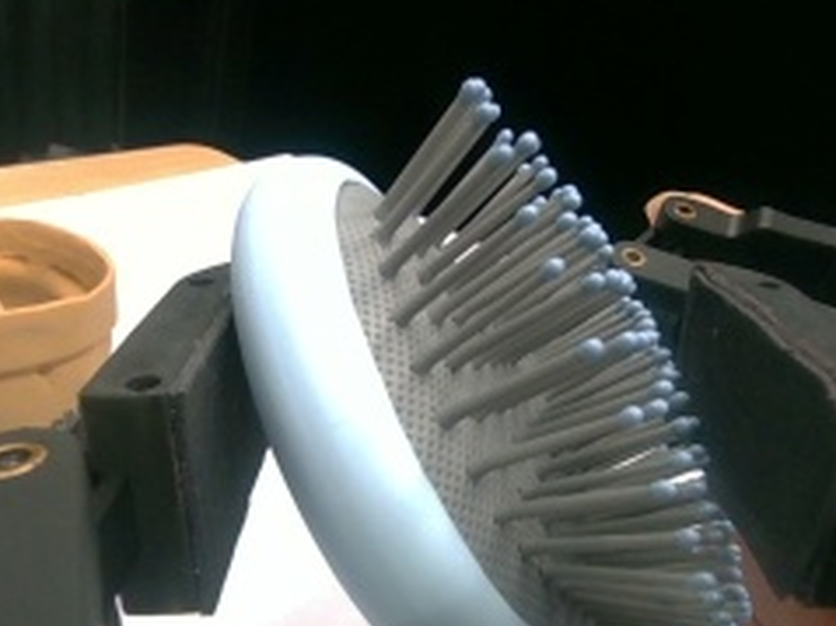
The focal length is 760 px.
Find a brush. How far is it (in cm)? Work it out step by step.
Pixel: (470, 396)
Edge pixels: (301, 510), (668, 352)
Size in pixels = sqrt((668 - 301)^2 + (510 - 352)^2) = 400 px
Real size ≈ 4.6 cm
Distance = focal length * real size / size in pixels = 760 * 4.6 / 400 = 8.7 cm
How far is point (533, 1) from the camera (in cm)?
120.2
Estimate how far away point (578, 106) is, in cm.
120.9
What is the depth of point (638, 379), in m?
0.090
